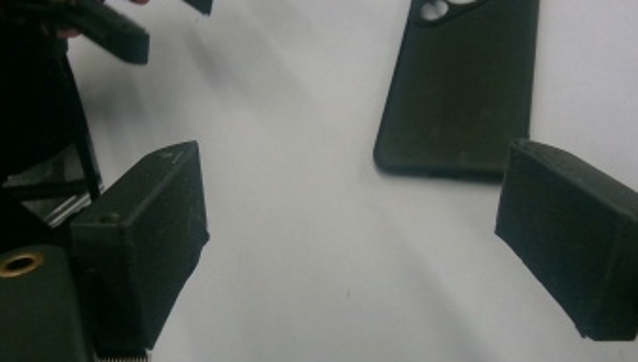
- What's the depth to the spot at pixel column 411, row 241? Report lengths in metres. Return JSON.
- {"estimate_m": 0.205}
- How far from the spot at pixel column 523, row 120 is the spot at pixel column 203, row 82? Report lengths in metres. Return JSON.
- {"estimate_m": 0.238}
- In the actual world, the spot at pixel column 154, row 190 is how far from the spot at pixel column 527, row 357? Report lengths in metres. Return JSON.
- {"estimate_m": 0.159}
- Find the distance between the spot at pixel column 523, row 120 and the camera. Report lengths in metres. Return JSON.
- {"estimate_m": 0.204}
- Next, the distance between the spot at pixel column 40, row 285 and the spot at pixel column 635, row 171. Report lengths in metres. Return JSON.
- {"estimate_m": 0.220}
